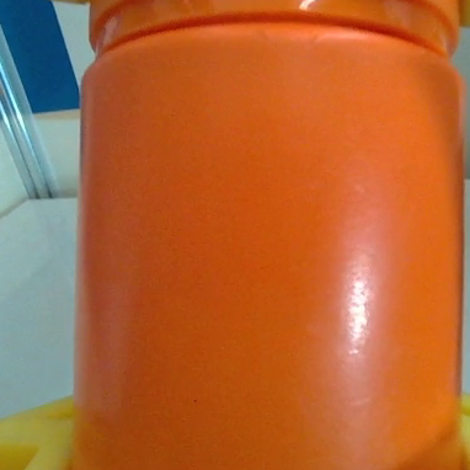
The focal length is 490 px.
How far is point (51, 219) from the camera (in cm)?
70.6
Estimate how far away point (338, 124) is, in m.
0.053
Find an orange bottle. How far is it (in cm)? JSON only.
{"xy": [267, 380], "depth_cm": 5.2}
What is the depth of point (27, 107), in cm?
77.8
